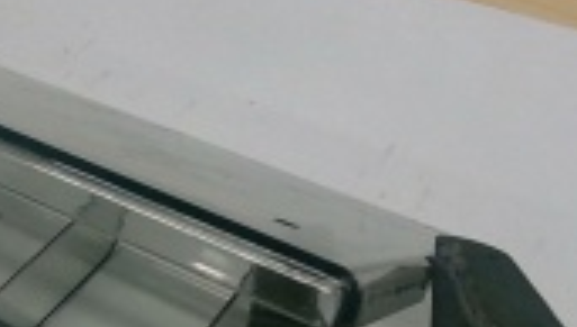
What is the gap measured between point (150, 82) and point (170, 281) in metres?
0.114

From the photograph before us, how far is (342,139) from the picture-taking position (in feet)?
0.968

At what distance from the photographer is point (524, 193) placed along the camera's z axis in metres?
0.270

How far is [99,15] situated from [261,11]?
78 mm

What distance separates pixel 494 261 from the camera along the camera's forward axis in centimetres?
9.7

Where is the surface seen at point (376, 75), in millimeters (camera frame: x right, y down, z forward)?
(39, -38, 328)

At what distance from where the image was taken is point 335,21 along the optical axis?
1.185ft

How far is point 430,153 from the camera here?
289 mm

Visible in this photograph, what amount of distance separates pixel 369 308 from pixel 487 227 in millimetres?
180

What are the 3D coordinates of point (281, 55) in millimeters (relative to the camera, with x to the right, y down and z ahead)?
(-3, -48, 340)

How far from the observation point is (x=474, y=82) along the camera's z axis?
0.324 meters

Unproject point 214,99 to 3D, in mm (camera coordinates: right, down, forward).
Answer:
(-31, -26, 316)

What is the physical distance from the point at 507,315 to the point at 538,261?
17.6cm

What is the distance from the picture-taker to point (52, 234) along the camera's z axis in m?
0.256

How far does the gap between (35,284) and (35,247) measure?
0.017 meters

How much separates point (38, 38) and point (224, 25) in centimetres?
8.6

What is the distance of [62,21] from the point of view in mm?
362

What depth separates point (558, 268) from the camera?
9.56 inches
